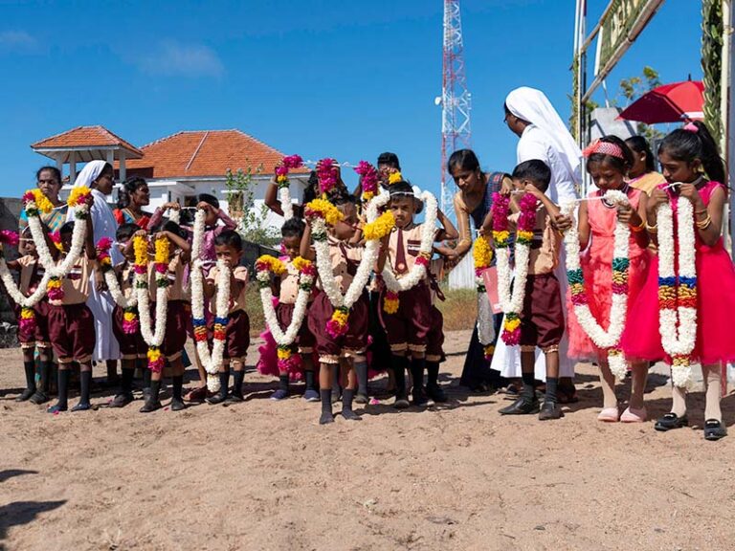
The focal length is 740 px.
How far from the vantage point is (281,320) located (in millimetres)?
7680

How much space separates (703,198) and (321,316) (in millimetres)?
3202

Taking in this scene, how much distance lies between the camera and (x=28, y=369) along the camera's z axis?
312 inches

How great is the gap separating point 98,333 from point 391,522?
5441 mm

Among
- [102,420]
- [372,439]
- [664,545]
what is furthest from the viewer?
[102,420]

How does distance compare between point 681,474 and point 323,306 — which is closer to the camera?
point 681,474

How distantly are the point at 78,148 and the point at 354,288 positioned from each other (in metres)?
34.6

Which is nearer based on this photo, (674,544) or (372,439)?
(674,544)

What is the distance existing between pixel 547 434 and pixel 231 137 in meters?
41.7

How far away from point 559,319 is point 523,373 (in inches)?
22.5

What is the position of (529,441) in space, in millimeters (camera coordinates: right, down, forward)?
(1185, 1213, 5391)

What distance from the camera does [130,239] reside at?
778cm

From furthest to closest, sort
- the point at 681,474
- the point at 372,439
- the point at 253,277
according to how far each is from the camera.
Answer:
the point at 253,277 → the point at 372,439 → the point at 681,474

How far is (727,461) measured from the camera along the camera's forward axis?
465cm

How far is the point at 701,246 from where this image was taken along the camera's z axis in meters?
5.41

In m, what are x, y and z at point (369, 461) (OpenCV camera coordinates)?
(0.02, 1.27, 5.04)

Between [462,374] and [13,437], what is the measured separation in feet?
14.5

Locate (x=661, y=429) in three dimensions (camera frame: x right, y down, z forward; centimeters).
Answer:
(216, 114, 543)

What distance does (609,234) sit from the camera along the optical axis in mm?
5961

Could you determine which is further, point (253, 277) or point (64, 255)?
point (253, 277)

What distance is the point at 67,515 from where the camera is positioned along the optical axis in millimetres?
4359

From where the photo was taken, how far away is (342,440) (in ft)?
18.5

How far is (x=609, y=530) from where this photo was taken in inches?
146
